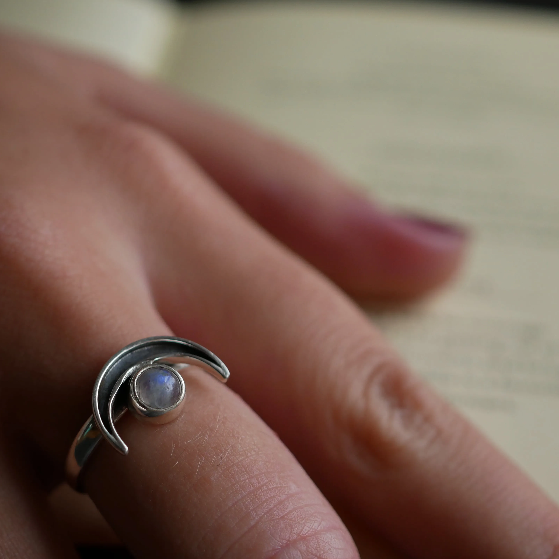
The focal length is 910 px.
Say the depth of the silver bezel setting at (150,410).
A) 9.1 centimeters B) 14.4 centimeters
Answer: A
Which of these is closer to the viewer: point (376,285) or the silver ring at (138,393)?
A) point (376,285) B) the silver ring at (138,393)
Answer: B
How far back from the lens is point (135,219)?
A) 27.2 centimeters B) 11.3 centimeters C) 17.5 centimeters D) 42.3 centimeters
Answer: B
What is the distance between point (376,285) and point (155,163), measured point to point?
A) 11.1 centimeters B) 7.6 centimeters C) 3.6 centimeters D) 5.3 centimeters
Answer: C
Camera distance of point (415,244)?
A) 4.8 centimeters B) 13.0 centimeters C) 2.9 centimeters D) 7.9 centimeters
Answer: B
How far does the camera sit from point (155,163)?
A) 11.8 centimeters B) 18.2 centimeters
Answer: A
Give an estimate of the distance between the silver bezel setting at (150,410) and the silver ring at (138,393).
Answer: 0.2 centimeters
